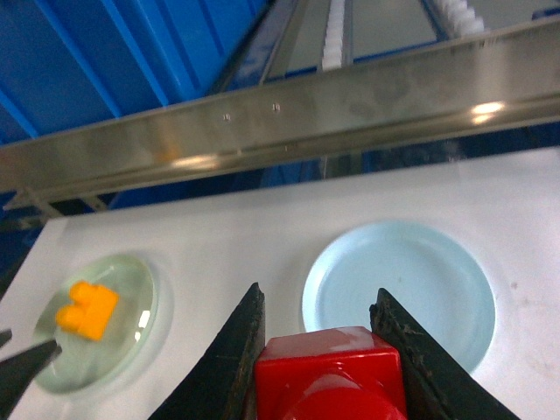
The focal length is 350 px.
The spot at (284,49) lies at roughly 45.7 cm from the camera.
The distance from the camera to the spot at (434,379) is 6.5 cm.
Of the spot at (150,65) and the red block located at (332,372), the one sitting further away is the spot at (150,65).
